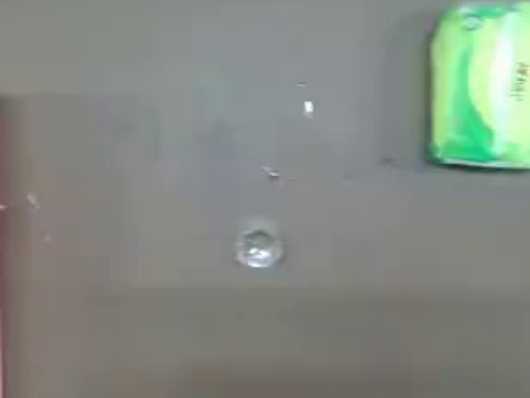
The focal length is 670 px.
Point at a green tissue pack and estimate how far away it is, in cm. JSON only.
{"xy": [499, 49], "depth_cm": 54.5}
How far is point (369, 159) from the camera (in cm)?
61.8
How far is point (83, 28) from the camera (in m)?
0.598
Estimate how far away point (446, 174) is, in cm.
62.1
